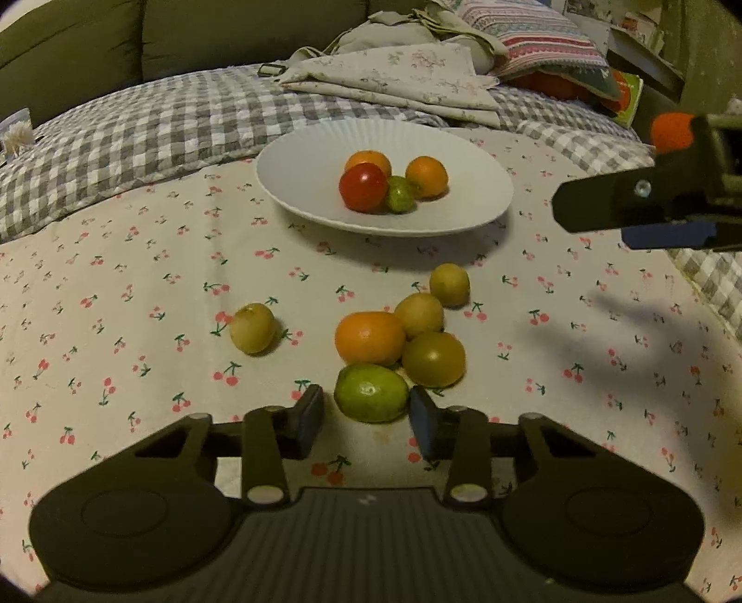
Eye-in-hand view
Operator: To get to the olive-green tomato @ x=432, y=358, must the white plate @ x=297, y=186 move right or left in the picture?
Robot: right
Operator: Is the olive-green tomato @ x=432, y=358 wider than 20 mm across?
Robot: Yes.
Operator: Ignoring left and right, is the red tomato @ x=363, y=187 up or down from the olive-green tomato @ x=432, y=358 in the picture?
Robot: up
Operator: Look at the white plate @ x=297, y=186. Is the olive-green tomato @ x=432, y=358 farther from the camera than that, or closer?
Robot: closer
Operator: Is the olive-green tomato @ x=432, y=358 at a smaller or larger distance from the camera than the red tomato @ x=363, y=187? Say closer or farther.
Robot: closer
